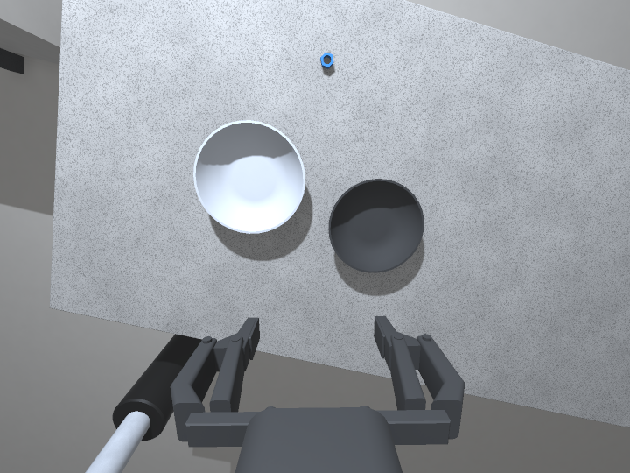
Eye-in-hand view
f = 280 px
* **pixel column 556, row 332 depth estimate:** 19.3 inches
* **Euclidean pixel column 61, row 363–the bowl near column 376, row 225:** 74.9 inches
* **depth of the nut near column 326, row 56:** 15.0 inches
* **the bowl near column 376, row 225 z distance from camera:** 17.2 inches
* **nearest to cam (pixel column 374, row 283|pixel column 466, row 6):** pixel column 374, row 283
